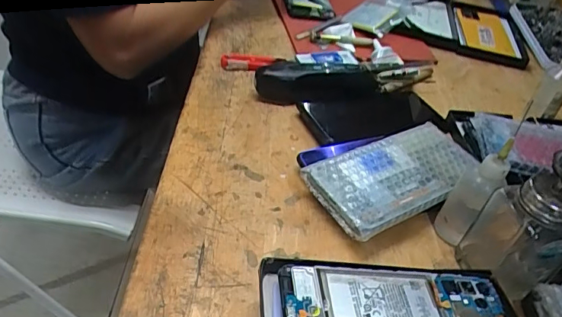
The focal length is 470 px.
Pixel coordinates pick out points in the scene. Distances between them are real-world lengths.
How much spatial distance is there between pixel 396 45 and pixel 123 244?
813 mm

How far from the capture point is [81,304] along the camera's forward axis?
3.313ft

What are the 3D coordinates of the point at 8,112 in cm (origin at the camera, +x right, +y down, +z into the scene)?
(-37.3, -6.3, 64.3)

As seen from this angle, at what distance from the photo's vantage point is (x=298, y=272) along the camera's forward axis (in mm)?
299

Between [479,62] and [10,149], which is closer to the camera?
[479,62]

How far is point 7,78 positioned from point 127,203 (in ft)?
0.804

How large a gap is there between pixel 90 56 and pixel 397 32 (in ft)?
1.199

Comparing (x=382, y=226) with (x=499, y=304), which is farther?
(x=382, y=226)

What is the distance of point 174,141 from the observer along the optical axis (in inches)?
17.13

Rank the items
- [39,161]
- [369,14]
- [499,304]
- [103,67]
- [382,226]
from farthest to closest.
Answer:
1. [39,161]
2. [369,14]
3. [103,67]
4. [382,226]
5. [499,304]

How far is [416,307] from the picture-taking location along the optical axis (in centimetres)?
29.5

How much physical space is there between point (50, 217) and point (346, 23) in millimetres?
498

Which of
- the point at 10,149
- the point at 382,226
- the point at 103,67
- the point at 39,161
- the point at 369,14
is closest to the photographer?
the point at 382,226

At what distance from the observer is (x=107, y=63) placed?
1.698 ft

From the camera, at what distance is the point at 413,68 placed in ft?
1.763

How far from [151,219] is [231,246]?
6.8cm

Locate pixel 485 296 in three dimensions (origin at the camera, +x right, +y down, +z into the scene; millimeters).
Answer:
(138, 93, 317)

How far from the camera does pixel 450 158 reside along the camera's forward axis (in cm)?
42.7

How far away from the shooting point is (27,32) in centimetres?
56.1

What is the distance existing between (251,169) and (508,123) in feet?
0.897

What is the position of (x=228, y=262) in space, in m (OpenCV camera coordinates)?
(-0.039, 0.077, 0.349)

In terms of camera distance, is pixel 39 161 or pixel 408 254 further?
pixel 39 161

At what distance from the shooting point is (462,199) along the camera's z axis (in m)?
0.367
